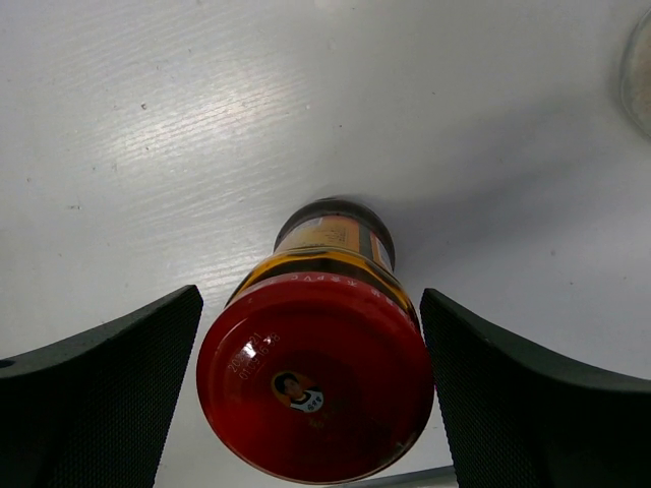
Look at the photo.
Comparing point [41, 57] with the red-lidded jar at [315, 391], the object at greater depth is point [41, 57].
